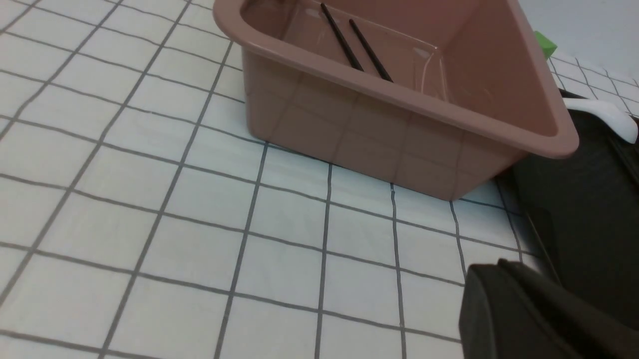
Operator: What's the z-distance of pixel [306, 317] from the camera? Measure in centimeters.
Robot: about 23.4 cm
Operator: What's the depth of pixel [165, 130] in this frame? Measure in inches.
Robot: about 11.4 in
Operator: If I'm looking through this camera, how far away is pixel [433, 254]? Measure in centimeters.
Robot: about 29.3 cm
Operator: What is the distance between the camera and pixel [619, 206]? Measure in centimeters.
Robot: about 39.8 cm
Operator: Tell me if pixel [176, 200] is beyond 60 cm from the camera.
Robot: no
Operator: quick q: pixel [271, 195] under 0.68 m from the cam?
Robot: yes
